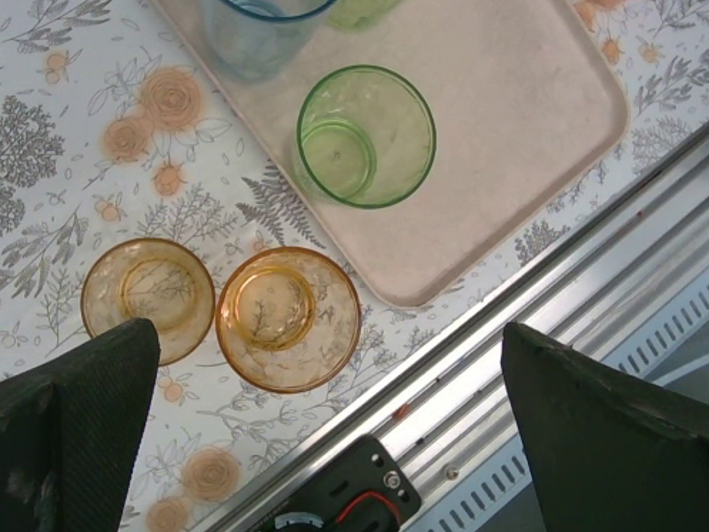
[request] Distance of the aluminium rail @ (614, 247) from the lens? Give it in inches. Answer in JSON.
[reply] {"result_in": 18.9}
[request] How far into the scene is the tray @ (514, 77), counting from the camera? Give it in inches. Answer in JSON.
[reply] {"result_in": 17.6}
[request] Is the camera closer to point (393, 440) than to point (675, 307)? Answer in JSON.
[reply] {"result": true}
